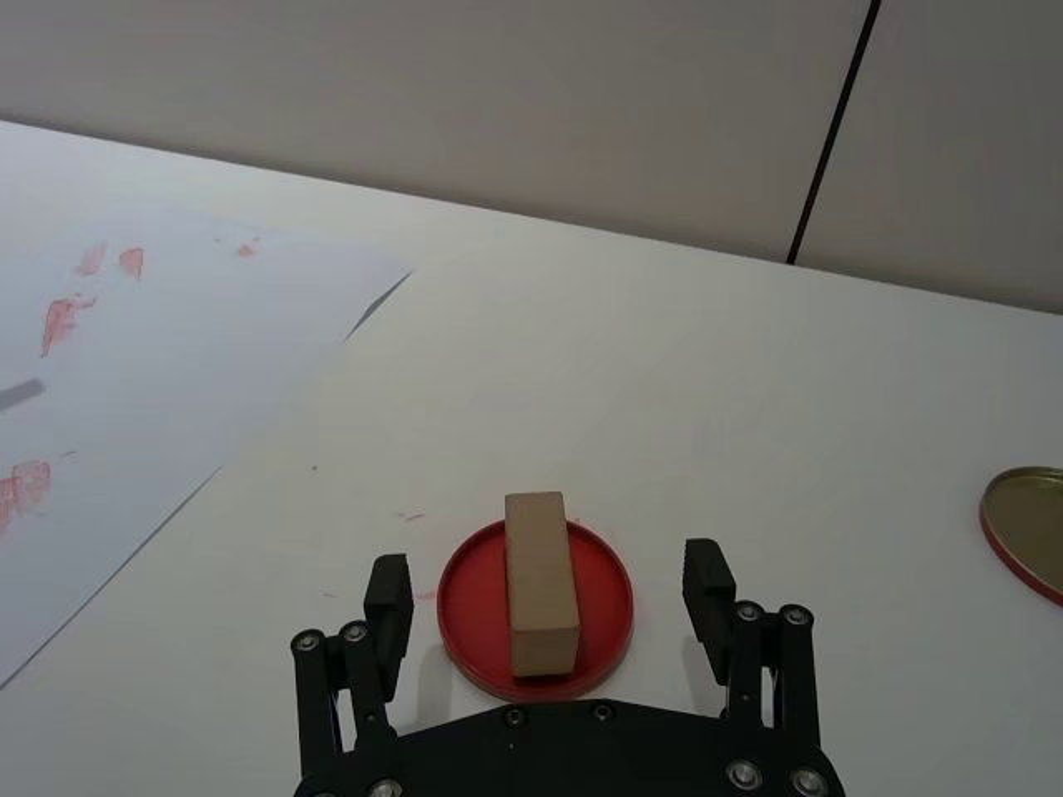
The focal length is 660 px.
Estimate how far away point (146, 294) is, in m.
0.346
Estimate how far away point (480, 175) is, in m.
0.407
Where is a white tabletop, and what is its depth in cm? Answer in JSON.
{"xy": [666, 366], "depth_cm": 31.4}
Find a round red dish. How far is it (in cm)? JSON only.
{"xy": [474, 610], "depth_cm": 21.5}
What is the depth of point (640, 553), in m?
0.239
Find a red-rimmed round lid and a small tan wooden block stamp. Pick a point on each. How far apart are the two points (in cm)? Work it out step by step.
Red-rimmed round lid: pixel (1023, 533), depth: about 23.8 cm
Small tan wooden block stamp: pixel (542, 581), depth: about 19.1 cm
Offset in the image plane: about 17.8 cm
Depth offset = 23.8 - 19.1 = 4.7 cm
Total distance = sqrt(offset in the image plane^2 + depth offset^2) = sqrt(17.8^2 + 4.7^2) = 18.4 cm
